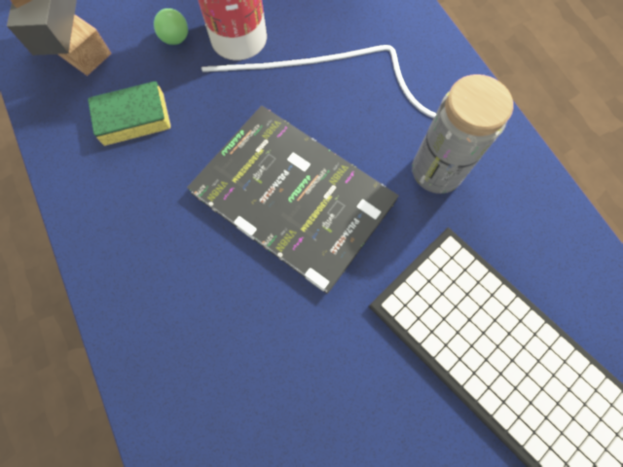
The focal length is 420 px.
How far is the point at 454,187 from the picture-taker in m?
0.491

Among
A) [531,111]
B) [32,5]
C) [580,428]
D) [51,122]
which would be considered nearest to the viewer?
[580,428]

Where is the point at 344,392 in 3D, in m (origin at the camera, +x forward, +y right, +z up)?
(0.439, 0.034, -0.166)

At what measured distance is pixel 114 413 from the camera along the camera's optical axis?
1.422ft

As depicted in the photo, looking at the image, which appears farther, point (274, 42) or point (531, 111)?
point (531, 111)

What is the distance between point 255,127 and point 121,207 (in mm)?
187

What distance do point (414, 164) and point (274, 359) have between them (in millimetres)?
274

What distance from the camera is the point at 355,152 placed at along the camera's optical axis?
0.525 metres

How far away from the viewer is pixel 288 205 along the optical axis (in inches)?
19.04

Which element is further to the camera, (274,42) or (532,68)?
(532,68)

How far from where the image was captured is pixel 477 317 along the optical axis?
0.446 m

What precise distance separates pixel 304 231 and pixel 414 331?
160 mm

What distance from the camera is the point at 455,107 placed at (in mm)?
377

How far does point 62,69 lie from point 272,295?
1.374ft

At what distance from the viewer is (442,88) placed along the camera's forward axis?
1.816ft

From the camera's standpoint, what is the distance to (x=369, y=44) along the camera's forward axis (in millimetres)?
575

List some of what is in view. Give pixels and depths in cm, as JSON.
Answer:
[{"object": "sponge", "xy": [128, 113], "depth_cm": 51.2}, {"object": "jar", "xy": [461, 132], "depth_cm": 38.7}, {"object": "book", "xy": [294, 197], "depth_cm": 48.7}]

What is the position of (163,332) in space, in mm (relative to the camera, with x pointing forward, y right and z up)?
(458, -162, -108)
